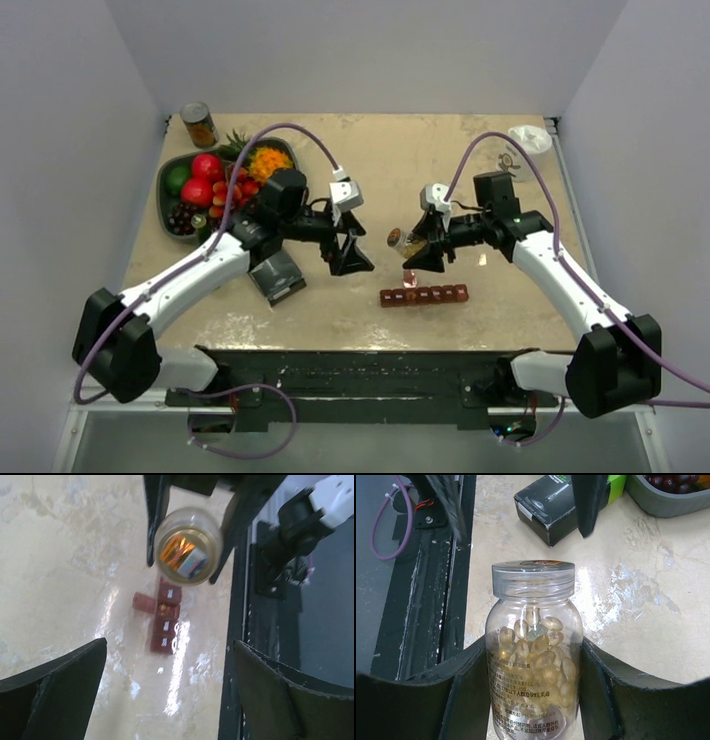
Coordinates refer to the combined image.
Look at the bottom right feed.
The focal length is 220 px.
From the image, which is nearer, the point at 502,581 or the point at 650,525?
the point at 502,581

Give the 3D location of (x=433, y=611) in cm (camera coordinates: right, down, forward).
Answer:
(-18.0, 0.1, 37.4)

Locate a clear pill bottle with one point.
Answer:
(533, 602)

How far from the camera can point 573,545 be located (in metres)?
0.389

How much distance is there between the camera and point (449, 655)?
0.351 meters

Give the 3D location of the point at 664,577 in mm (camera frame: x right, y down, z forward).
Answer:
(205, -54, 346)

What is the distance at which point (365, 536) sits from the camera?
0.453 metres

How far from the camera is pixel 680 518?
0.380 m

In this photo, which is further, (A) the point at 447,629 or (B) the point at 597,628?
(A) the point at 447,629

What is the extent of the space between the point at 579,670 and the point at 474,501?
459mm

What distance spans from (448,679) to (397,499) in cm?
56.2

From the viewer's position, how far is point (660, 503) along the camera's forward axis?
0.344m

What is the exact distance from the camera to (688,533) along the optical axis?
36.8 centimetres

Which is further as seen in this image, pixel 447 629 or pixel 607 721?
pixel 447 629

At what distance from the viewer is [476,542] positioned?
42.0cm

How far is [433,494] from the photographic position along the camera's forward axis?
0.447 m

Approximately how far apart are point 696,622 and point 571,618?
0.306 metres

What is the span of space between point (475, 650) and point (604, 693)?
0.200 feet
